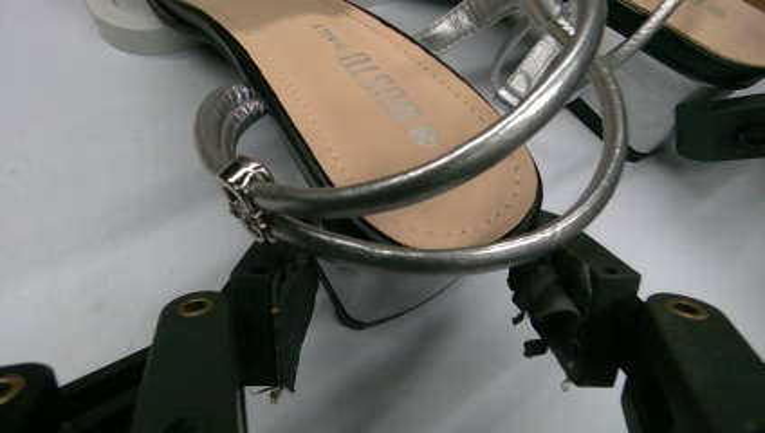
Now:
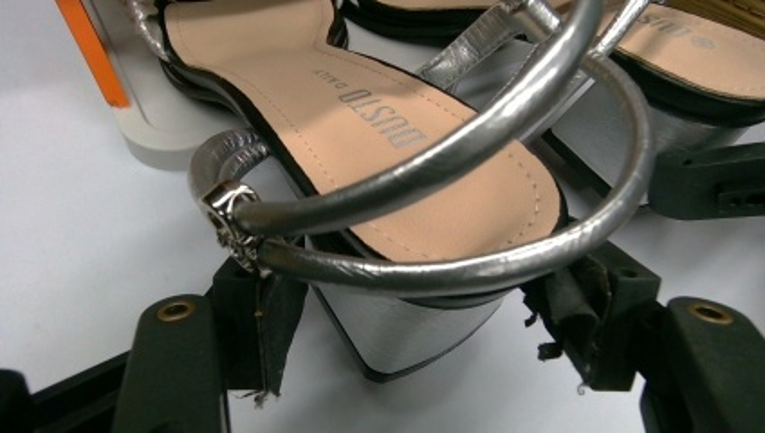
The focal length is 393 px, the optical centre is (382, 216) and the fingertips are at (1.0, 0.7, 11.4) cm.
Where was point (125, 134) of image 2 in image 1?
[93, 12]
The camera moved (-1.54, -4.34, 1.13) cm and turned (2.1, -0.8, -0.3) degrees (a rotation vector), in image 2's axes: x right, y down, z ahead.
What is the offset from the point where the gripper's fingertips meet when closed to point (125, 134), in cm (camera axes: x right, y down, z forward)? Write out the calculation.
In image 1: (93, 12)
Lens distortion: small
Without the rotation = (93, 12) rotated by (-2.1, 0.8, 0.3) degrees = (107, 30)
Parallax in y = 30 - 134 = -104 px
Pixels from centre = 30 - 216 = -186 px
Depth = (focal length × move down - pixels from centre × move ahead) / parallax = (393 × (-4.34) - (-186) × 1.13) / (-104) = (-1705.62 - (-210.18)) / (-104) = -1495.44 / (-104) = 14.4 cm
Right of the camera = (x - centre x) × depth / focal length = (125 - 382) × 14.4 / 393 = -9.4 cm
Down from the camera = (y - centre y) × depth / focal length = (134 - 216) × 14.4 / 393 = -3.0 cm
Offset = (right, down, depth) - fingertips = (-9.4, -3.0, 14.4) - (1.0, 0.7, 11.4) = (-10.4, -3.7, 3.0) cm
Between the fingers? no
